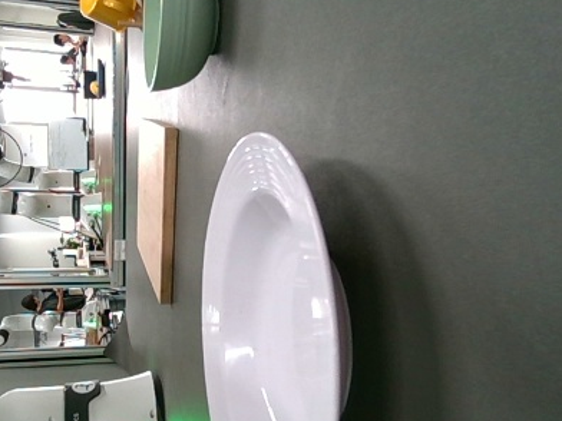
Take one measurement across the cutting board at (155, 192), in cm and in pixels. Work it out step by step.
Real span ≈ 23.8 cm
Edge pixels: (153, 289), (158, 122)
Span in pixels = √((158 − 153)² + (289 − 122)²) = 167 px
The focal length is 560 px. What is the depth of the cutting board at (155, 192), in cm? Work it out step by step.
Depth = focal length × real span / span in pixels = 560 × 23.8 / 167 = 79.8 cm
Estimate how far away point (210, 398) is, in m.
0.385
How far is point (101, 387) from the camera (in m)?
0.876
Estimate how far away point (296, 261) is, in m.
0.309
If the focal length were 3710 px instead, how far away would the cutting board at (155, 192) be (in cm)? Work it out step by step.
Depth = focal length × real span / span in pixels = 3710 × 23.8 / 167 = 528.7 cm
